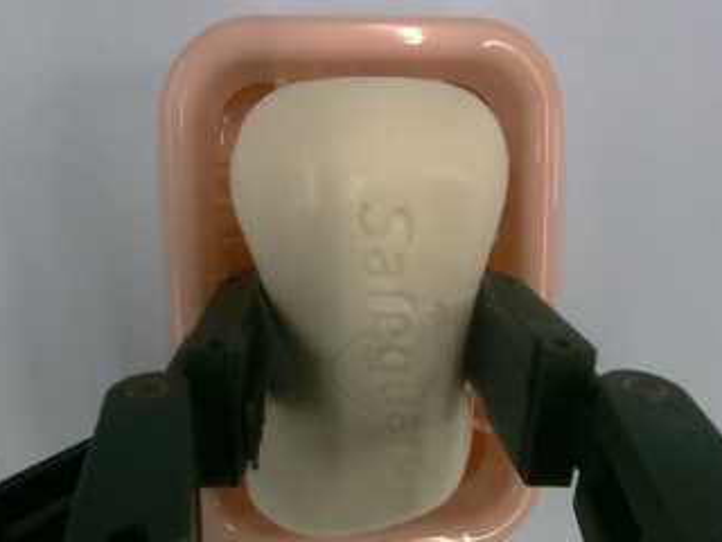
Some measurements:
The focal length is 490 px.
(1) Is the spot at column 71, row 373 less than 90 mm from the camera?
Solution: No
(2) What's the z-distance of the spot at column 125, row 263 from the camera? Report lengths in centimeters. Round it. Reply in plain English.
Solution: The depth of the spot at column 125, row 263 is 13 cm.
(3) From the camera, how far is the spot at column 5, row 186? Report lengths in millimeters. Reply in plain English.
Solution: The spot at column 5, row 186 has a depth from the camera of 123 mm.
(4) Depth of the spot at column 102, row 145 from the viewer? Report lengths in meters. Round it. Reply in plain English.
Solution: In this image, the depth of the spot at column 102, row 145 is roughly 0.12 m.
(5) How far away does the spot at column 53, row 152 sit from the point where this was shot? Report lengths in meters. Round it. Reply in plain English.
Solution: From the lens, the spot at column 53, row 152 is about 0.12 m away.
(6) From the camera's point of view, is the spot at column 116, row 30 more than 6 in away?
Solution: No
